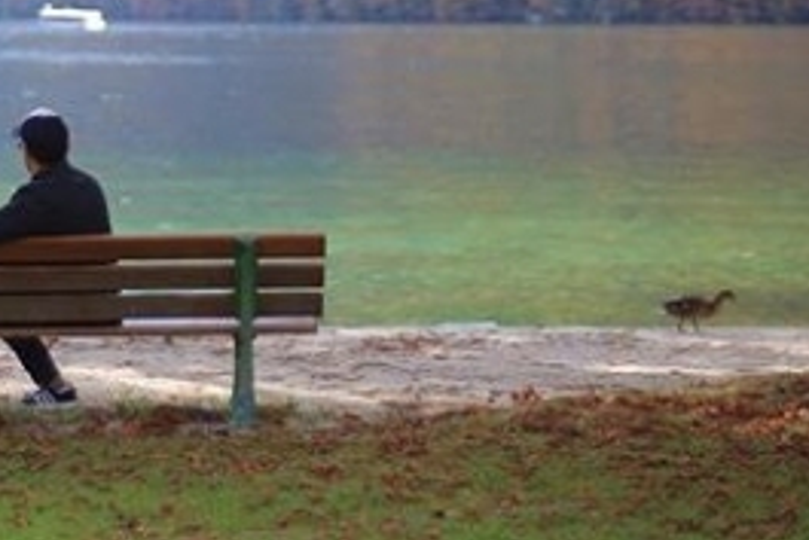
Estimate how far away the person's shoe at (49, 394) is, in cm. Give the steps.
Opposite edges: (20, 401), (77, 393)
Actual size parallel to the image plane ≈ 31.1 cm
Apparent size = √((77 − 20)² + (401 − 393)²) = 58 px
Focal length ≈ 2760 px
Depth = focal length × actual size / apparent size = 2760 × 31.1 / 58 = 1479.9 cm
